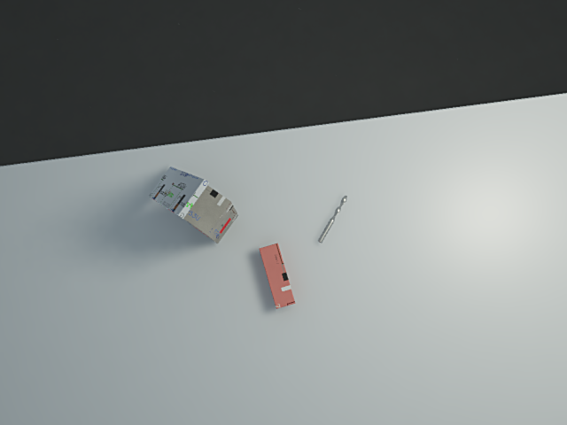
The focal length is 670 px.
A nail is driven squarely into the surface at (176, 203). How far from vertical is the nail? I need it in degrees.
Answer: Roughly 63°
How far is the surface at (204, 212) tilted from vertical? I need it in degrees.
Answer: Roughly 90°
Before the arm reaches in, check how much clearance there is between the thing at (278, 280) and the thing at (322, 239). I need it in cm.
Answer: Roughly 5.5 centimetres
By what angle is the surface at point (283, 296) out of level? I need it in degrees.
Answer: Roughly 0°
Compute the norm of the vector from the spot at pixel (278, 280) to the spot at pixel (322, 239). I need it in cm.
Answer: Roughly 8.4 centimetres
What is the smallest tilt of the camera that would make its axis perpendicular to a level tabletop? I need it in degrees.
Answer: Roughly 7°
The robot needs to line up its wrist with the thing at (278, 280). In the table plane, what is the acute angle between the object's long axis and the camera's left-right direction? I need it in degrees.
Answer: Roughly 74°
